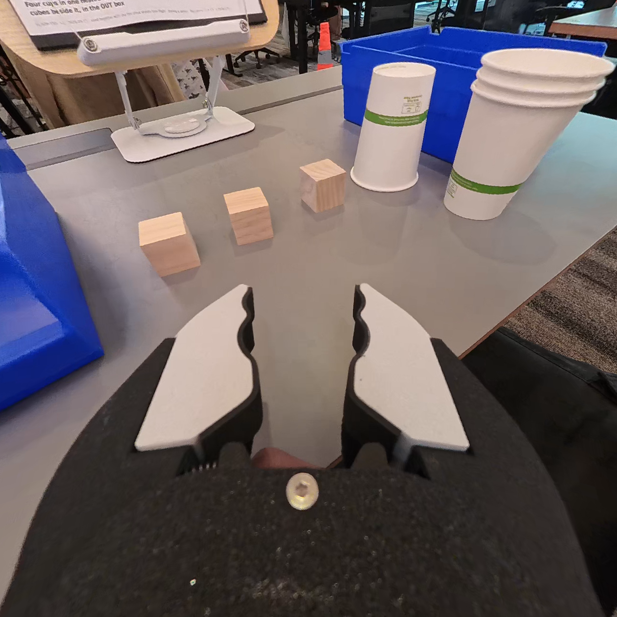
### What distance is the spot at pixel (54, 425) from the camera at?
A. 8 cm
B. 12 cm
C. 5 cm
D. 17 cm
D. 17 cm

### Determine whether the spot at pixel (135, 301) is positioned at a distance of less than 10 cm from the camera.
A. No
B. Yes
A. No

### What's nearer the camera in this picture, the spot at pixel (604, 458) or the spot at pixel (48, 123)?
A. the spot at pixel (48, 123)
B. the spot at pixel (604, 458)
B. the spot at pixel (604, 458)

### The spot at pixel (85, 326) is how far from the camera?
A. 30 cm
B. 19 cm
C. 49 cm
B. 19 cm

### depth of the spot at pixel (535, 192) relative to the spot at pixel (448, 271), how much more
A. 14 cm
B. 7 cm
B. 7 cm

